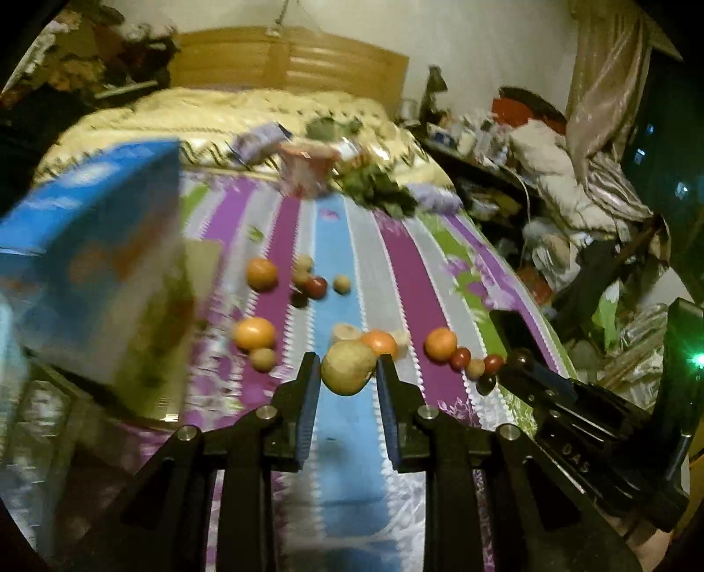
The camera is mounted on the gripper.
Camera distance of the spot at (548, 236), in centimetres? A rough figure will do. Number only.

106

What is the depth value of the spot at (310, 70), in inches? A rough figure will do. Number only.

44

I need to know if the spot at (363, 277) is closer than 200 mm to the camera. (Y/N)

N.

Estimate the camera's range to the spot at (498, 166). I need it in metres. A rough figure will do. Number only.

1.14

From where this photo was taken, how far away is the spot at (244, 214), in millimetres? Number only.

431

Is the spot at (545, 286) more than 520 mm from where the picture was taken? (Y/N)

Y.

